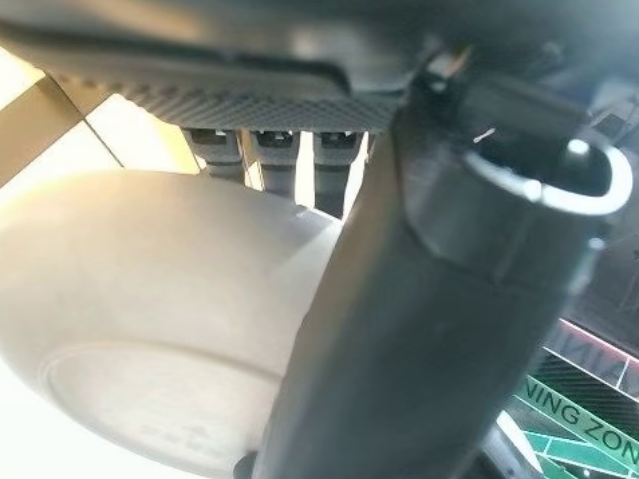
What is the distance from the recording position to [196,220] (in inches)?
3.79

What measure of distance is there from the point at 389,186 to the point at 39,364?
0.408 feet

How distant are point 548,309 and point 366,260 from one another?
2.4 cm

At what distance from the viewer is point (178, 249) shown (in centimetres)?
9.6

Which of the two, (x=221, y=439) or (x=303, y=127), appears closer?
(x=303, y=127)

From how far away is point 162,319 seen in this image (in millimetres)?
100

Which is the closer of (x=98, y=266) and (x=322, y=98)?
(x=322, y=98)

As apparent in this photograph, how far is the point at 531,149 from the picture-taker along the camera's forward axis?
0.053 m

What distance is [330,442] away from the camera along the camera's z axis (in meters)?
0.070

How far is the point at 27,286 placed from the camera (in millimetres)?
109

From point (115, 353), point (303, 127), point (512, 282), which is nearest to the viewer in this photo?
point (512, 282)

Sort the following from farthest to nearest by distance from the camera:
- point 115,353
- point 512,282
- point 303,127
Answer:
point 115,353, point 303,127, point 512,282

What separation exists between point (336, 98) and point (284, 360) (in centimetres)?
6.2

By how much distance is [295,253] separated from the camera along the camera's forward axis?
93 mm

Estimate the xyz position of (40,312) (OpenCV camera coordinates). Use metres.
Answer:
(-0.074, 0.020, 0.111)

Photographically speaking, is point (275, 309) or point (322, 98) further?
point (275, 309)

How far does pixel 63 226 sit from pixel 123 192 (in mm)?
17

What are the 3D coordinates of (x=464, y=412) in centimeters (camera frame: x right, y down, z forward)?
(2.3, 2.7, 6.3)

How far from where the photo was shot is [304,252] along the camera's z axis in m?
0.093

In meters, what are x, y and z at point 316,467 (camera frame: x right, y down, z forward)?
(-0.001, 0.042, 0.075)

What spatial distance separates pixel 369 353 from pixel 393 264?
0.015 m

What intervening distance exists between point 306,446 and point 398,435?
0.056 ft

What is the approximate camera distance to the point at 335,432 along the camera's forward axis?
0.226ft
